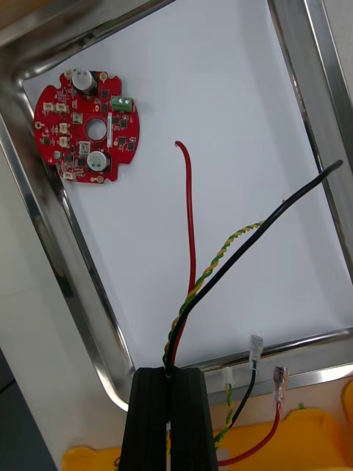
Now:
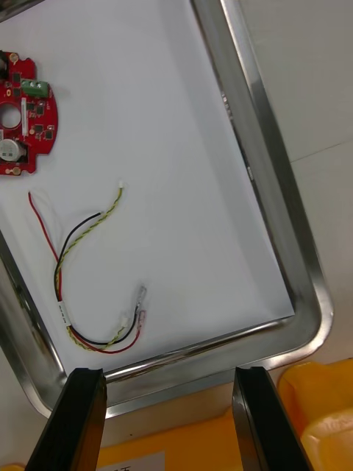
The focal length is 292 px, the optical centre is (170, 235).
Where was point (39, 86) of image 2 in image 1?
[126, 102]
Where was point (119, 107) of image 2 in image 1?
[198, 119]
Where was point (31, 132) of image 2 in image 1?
[115, 143]
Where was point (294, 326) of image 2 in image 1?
out of view
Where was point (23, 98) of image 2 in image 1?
[110, 113]
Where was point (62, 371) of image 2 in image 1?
[132, 366]
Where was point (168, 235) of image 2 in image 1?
[239, 241]
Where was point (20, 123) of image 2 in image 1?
[106, 135]
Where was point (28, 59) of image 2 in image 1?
[115, 77]
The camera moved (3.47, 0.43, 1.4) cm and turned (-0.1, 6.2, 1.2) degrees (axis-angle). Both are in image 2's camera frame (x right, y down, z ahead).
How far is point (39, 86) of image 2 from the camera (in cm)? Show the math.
In image 1: (126, 102)
Lens distortion: small
Corrected for the turn = (126, 102) rotated by (0.1, -6.2, -1.2) degrees = (90, 100)
Disparity in x = 90 - 39 = 51 px
Pixels from centre = 90 - 170 = -80 px
Depth = (focal length * move right - pixels from centre * move ahead) / disparity = (292 * 3.47 - (-80) * 1.4) / 51 = (1013.24 - (-112)) / 51 = 1125.24 / 51 = 22.1 cm
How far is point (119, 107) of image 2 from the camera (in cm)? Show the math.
In image 1: (198, 119)
Lens distortion: small
Corrected for the turn = (198, 119) rotated by (0.1, -6.2, -1.2) degrees = (164, 119)
Disparity in x = 164 - 119 = 45 px
Pixels from centre = 164 - 170 = -6 px
Depth = (focal length * move right - pixels from centre * move ahead) / disparity = (292 * 3.47 - (-6) * 1.4) / 45 = (1013.24 - (-8.4)) / 45 = 1021.64 / 45 = 22.7 cm
